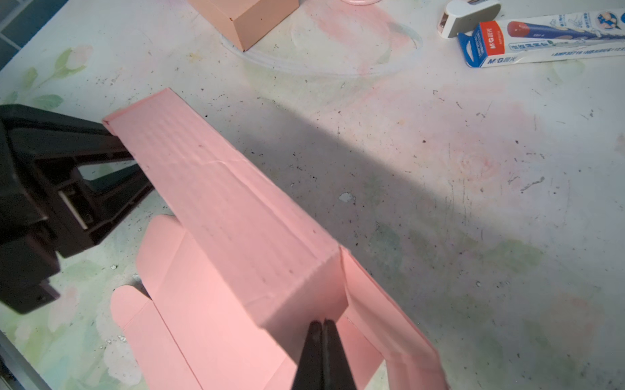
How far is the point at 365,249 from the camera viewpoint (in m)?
0.228

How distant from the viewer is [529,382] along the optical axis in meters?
0.179

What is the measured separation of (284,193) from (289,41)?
29.8cm

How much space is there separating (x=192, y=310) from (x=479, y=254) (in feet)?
0.909

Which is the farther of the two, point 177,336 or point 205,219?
point 177,336

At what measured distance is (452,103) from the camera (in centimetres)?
26.3

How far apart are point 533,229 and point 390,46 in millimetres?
254

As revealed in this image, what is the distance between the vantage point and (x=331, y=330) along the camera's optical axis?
0.277 ft

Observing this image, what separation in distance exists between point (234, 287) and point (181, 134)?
0.285 ft

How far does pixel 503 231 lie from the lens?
216 mm

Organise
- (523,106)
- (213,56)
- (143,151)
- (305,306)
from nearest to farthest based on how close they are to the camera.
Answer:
(305,306), (143,151), (523,106), (213,56)

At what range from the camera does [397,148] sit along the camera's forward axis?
25.5 centimetres

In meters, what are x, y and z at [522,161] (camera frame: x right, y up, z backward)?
(0.222, 0.033, -0.233)

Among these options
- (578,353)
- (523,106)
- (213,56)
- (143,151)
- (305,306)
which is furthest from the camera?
(213,56)

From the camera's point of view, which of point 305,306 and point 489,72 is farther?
point 489,72

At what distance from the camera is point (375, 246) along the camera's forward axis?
22.7cm

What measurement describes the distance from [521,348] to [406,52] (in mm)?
319

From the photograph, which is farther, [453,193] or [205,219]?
[453,193]

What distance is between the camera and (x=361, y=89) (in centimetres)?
28.4

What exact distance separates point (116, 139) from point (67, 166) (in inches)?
1.05

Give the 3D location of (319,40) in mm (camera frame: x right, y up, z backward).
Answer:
(11, 196, -316)

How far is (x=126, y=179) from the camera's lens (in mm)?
161

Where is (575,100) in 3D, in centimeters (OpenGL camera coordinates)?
(29.1, 9.9, -24.5)
